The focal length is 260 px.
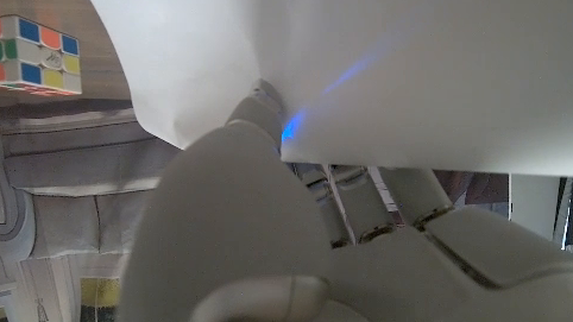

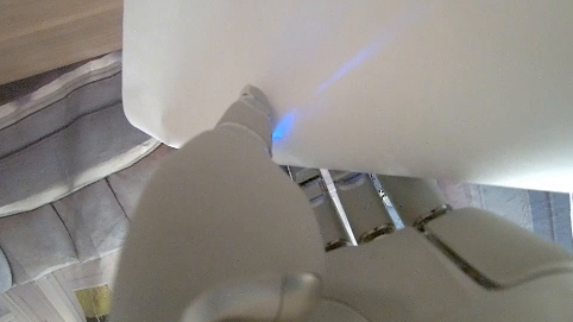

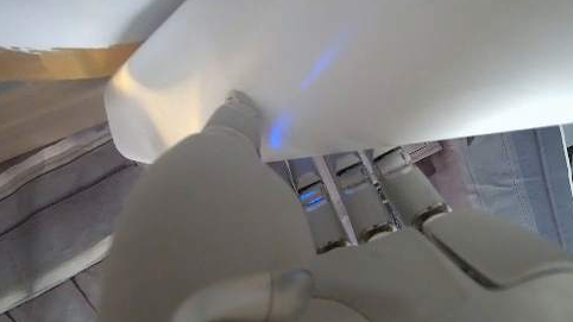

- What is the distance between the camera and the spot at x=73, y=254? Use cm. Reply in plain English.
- 48.7 cm or so.
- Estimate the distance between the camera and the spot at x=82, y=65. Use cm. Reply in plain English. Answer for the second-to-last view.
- That's 55.7 cm.
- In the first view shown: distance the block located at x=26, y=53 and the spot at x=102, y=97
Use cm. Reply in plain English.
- approx 47.9 cm
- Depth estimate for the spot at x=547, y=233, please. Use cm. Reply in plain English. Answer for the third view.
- 58.0 cm.
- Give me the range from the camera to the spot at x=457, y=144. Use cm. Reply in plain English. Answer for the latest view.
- Its depth is about 53.9 cm.
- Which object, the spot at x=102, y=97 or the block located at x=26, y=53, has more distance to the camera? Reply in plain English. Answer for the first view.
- the spot at x=102, y=97
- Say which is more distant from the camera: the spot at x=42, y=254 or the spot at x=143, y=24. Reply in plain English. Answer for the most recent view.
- I'd go with the spot at x=42, y=254.
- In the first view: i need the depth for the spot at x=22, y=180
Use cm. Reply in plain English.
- It's 72.2 cm away.
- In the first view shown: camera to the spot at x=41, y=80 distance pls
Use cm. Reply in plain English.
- I'd estimate 27.9 cm.
